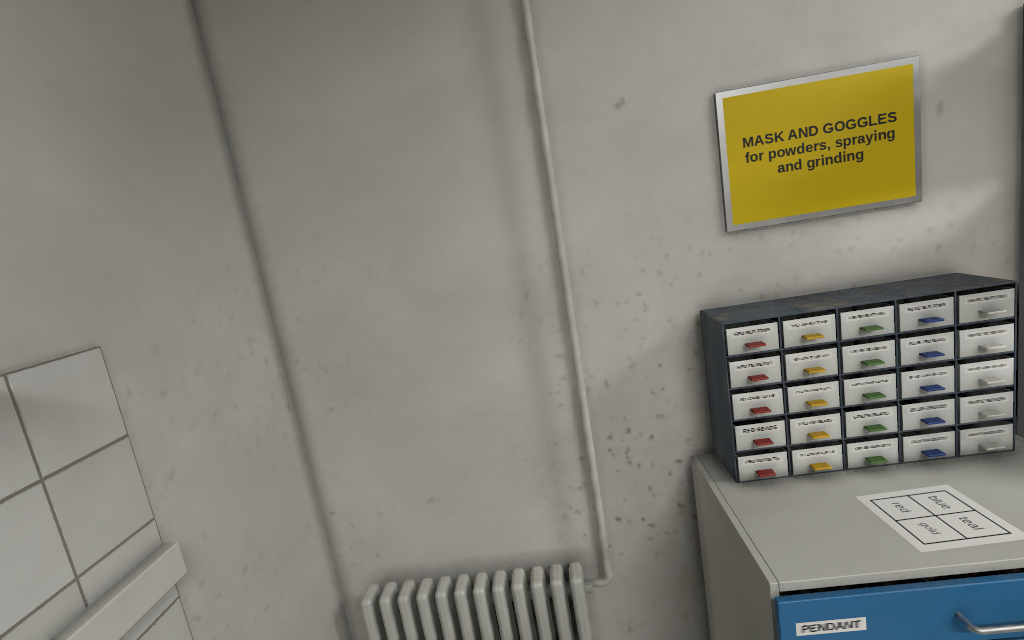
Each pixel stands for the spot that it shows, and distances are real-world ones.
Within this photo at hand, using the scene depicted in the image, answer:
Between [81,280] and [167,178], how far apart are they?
1.024ft

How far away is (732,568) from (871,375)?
0.539m

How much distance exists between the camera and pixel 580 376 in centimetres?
125.4

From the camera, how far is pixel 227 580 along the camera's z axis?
1.036 meters

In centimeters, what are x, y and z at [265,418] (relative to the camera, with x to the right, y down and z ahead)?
(-58.5, 23.4, 124.5)

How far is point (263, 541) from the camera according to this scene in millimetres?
1168

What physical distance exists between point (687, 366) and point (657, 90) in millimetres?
650

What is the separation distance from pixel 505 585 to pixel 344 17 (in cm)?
142.3

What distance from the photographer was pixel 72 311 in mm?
792

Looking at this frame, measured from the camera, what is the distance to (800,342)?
1102 mm

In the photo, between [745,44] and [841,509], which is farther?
[745,44]

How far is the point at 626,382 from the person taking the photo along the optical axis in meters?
1.311

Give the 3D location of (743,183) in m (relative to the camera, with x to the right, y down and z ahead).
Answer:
(0.526, -0.310, 1.192)

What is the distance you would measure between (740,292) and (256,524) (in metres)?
1.225

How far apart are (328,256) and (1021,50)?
1605 millimetres

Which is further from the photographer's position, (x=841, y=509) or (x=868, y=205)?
(x=868, y=205)

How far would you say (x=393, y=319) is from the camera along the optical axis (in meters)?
1.316

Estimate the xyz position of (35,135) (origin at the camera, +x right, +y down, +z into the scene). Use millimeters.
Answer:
(-704, -273, 775)

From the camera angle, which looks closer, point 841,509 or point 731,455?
point 841,509

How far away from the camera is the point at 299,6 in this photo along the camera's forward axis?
118.7 centimetres

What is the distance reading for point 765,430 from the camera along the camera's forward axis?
1.143 meters
